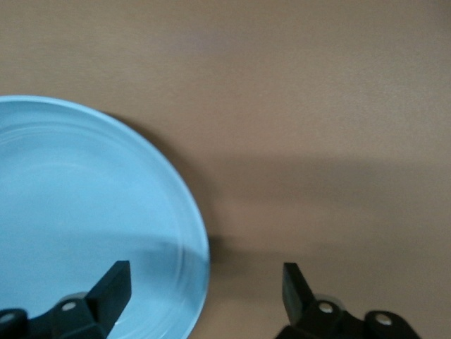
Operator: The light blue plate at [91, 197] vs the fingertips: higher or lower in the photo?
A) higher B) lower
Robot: A
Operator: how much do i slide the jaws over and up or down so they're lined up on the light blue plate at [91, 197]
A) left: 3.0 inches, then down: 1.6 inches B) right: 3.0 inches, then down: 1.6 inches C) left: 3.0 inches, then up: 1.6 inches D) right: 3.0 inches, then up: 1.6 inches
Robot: C
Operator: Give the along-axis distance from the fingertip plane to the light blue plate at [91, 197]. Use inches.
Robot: 0.6 inches
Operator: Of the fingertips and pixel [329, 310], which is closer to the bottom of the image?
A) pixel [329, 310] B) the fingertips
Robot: A
